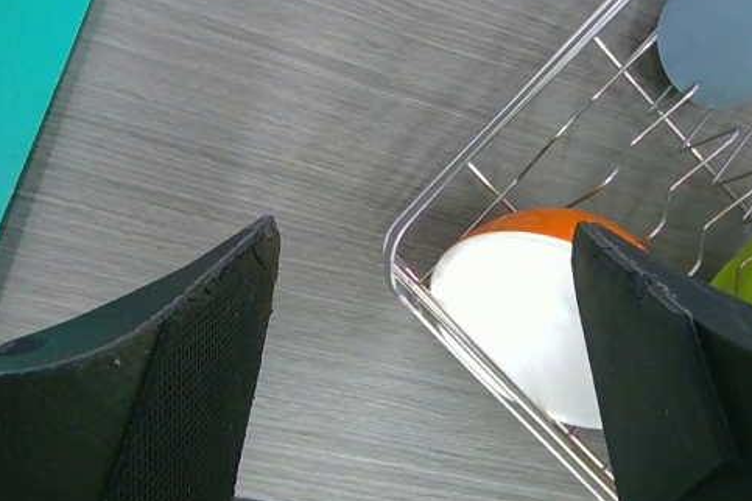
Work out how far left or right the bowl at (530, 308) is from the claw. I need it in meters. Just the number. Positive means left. -0.041
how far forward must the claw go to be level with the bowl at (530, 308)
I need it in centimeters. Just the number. 4.0
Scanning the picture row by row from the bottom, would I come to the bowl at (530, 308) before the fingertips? yes
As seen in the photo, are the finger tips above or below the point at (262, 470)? above
